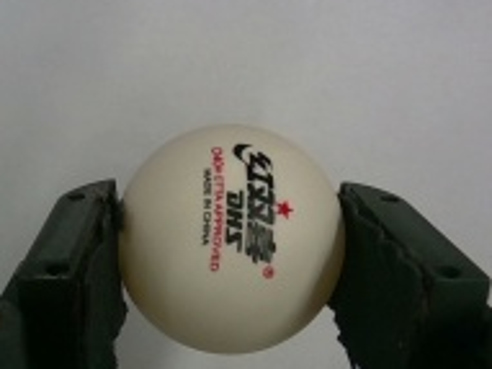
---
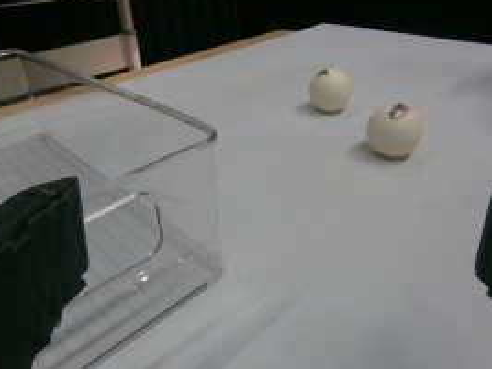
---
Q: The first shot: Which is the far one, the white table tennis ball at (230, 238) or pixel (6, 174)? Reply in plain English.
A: Pixel (6, 174), by depth.
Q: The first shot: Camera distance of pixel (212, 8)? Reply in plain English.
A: It's about 19.0 cm away.
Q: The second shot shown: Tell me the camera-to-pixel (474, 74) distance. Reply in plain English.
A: It's roughly 46.3 cm from the lens.
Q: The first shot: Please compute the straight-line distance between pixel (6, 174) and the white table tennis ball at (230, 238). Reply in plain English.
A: Roughly 11.7 cm.
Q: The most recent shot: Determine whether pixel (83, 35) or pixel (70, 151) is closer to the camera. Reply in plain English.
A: Pixel (70, 151) is in front.
